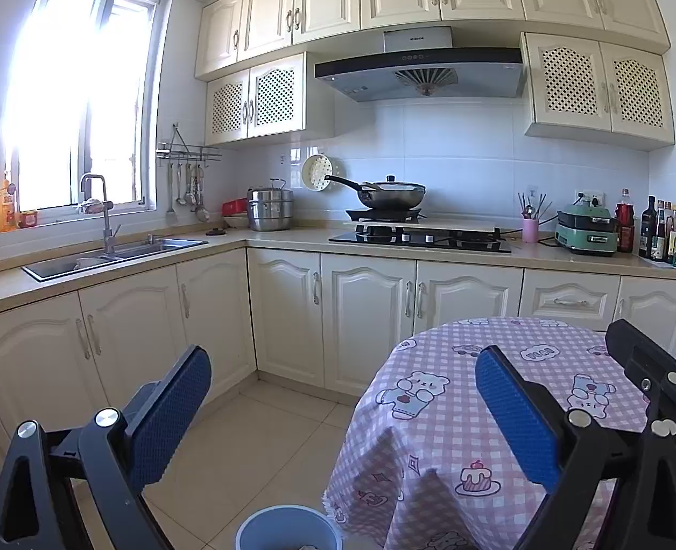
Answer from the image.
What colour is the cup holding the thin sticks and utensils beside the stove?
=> The cup is pink.
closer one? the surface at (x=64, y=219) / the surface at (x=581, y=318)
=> The surface at (x=581, y=318)
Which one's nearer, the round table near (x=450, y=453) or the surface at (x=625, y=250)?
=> The round table near (x=450, y=453)
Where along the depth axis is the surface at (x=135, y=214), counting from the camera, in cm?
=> Around 155.9 cm
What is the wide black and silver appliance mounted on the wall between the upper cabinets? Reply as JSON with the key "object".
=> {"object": "range hood"}
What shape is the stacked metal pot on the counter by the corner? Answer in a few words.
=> Cylindrical
